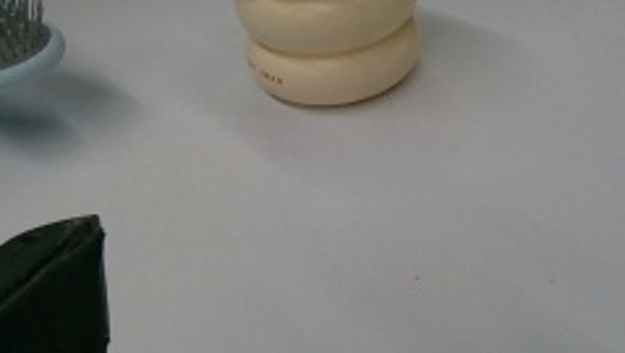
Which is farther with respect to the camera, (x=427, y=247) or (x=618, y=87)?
(x=618, y=87)

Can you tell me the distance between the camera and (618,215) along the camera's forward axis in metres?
0.23

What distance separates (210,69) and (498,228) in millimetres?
223

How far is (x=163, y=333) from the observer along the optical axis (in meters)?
0.22

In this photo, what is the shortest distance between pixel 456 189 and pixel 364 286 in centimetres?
6.8

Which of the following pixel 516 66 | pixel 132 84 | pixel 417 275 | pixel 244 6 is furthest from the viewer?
pixel 132 84

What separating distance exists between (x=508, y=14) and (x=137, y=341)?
12.24 inches

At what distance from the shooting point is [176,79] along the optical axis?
0.37 meters

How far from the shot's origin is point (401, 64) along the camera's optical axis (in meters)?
0.32

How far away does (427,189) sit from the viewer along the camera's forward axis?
0.861 feet

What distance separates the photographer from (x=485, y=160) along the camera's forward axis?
27.3 cm

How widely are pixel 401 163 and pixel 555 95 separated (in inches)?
3.94

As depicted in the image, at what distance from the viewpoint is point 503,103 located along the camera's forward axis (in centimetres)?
30.6

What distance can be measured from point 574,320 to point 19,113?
0.34 metres

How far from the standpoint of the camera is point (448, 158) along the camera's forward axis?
0.28 m

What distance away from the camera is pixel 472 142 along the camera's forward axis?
11.20 inches

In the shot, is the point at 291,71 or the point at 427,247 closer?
the point at 427,247

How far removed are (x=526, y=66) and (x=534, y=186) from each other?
0.11 meters

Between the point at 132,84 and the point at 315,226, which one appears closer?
the point at 315,226

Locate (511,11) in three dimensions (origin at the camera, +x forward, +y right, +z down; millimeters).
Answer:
(386, 136, -112)

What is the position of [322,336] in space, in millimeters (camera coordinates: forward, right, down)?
(210, 4, 59)

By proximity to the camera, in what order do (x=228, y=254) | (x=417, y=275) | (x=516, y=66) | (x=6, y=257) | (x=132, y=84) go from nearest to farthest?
(x=6, y=257)
(x=417, y=275)
(x=228, y=254)
(x=516, y=66)
(x=132, y=84)

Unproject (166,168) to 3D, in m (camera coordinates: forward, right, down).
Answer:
(0.302, -0.077, -0.004)
